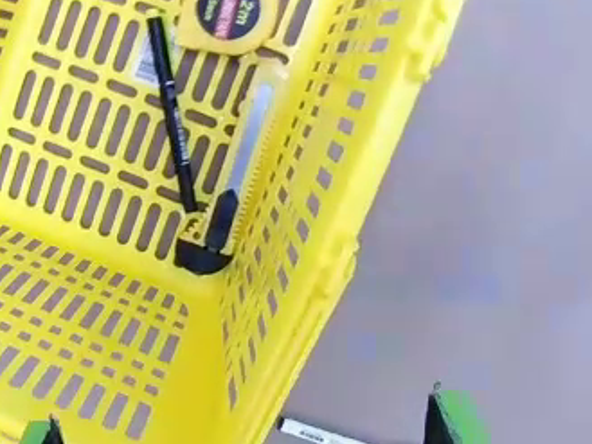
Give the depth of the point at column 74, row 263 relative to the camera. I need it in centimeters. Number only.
40.4
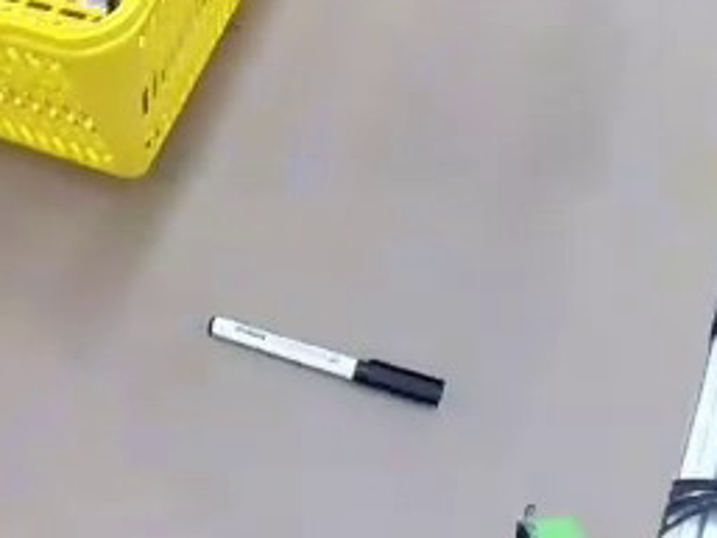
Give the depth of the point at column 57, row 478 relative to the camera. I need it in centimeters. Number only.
53.3
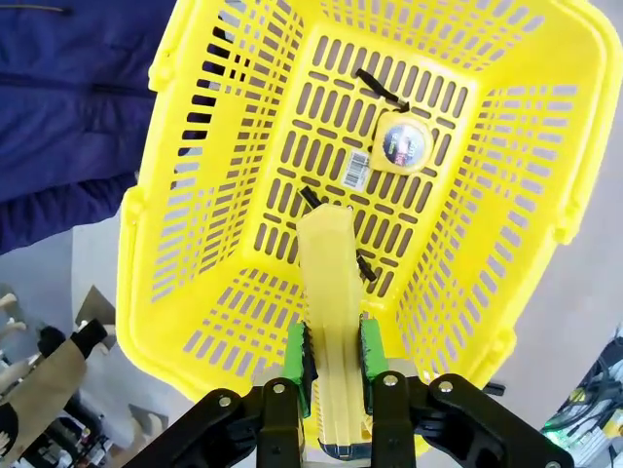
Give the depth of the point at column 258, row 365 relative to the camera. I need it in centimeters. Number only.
28.5
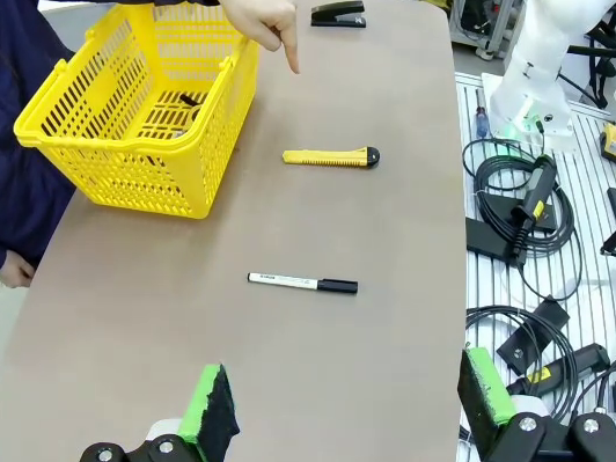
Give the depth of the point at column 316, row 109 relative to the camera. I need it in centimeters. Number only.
68.5
